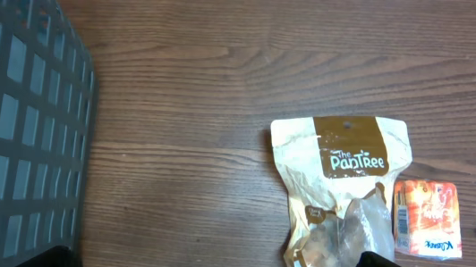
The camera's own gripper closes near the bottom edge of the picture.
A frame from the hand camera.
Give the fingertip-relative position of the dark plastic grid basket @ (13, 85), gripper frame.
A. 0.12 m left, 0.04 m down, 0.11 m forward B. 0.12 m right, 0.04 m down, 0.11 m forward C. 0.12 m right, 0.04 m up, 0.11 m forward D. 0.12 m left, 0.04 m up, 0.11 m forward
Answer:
D.
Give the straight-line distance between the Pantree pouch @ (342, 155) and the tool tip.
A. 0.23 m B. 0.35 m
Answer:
A.
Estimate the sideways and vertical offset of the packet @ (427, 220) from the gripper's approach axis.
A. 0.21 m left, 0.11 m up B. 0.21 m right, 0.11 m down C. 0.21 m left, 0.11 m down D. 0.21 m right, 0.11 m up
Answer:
B.
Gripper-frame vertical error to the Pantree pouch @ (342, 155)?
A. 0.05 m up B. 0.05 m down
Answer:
B.
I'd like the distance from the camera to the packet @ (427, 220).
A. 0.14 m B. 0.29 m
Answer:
B.
